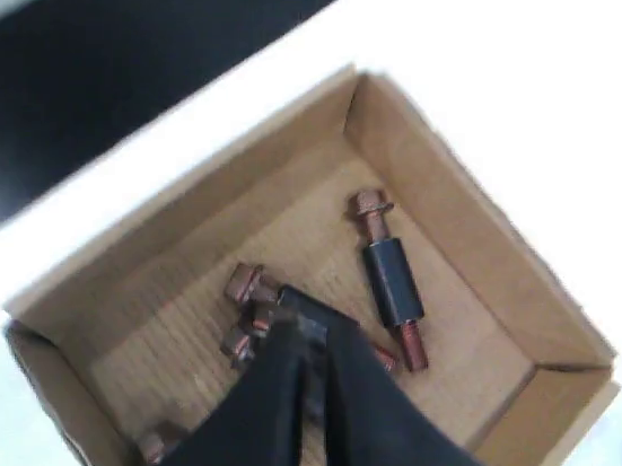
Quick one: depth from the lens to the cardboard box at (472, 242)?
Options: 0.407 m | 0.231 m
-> 0.231 m
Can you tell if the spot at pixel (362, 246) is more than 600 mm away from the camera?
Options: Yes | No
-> No
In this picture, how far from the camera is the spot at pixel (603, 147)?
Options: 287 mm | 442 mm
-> 287 mm
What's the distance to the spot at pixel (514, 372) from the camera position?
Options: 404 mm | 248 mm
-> 248 mm
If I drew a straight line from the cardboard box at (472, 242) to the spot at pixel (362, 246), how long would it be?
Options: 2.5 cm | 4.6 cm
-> 4.6 cm
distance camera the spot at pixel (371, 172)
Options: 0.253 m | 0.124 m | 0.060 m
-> 0.253 m
